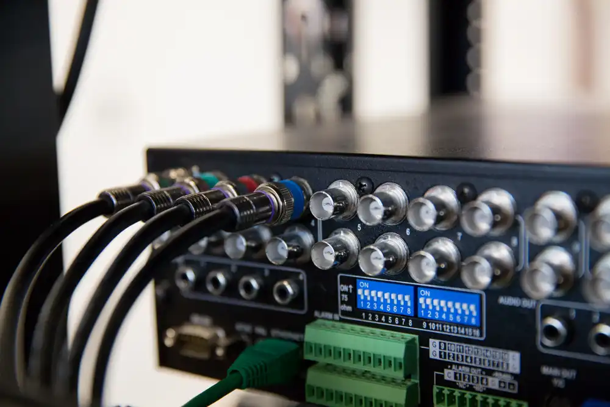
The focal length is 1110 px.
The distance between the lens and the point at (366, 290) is thirty-six centimetres.
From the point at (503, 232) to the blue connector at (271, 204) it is seven centimetres.
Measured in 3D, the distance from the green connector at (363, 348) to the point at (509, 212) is seven centimetres.
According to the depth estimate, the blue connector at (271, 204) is thirty-five centimetres from the camera.
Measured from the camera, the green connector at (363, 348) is thirty-six centimetres away.
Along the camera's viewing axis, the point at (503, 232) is thirty-three centimetres out.
